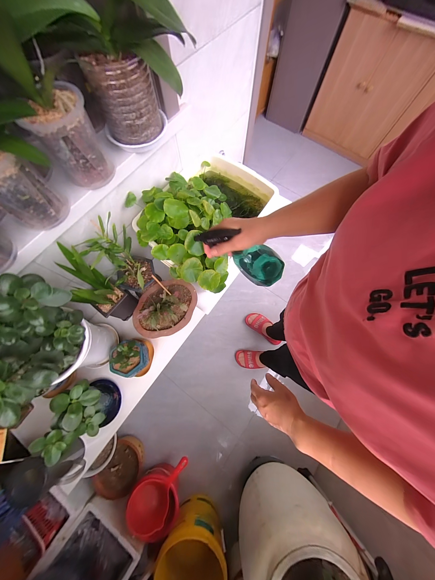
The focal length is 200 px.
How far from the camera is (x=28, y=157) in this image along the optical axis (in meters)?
0.35

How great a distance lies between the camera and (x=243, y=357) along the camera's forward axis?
1167mm

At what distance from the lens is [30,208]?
1.381ft

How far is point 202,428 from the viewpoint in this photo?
111.2cm

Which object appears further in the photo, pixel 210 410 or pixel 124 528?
pixel 210 410

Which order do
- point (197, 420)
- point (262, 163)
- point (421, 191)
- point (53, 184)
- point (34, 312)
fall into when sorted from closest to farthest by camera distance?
point (421, 191) → point (34, 312) → point (53, 184) → point (197, 420) → point (262, 163)

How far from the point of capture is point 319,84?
1705mm

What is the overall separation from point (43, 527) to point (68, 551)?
15.5cm

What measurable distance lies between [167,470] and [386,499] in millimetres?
1019

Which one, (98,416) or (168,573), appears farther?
(168,573)

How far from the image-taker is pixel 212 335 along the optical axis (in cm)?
124.9

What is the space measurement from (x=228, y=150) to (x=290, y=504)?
1562 mm

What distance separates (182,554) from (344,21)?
3.14m

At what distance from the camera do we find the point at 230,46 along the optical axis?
0.71 m

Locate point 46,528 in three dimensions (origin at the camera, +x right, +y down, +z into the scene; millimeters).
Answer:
(-660, 919, 757)

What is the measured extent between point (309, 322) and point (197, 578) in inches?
45.95

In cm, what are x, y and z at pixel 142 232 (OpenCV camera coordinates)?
(-25.1, -19.3, 65.8)

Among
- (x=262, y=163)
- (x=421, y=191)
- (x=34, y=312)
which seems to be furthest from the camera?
(x=262, y=163)

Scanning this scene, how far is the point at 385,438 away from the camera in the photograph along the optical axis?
17.2cm

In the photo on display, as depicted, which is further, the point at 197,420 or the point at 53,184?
the point at 197,420

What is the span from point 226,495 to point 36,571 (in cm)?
78.2

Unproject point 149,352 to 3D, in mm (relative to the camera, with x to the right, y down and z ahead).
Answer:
(-283, 263, 822)

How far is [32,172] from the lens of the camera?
0.40 metres
